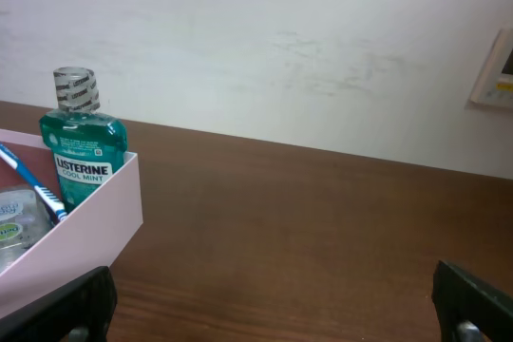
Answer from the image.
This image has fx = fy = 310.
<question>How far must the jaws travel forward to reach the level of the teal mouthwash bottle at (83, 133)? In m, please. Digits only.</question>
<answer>0.192</answer>
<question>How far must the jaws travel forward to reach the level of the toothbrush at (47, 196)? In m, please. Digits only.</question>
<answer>0.205</answer>
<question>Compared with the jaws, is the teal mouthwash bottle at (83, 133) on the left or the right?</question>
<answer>left</answer>
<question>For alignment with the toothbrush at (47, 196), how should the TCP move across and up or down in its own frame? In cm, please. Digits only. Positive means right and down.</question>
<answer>[-22.6, 8.6]</answer>
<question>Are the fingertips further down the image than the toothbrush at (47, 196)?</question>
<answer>yes</answer>
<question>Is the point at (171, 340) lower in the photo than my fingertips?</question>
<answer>yes</answer>
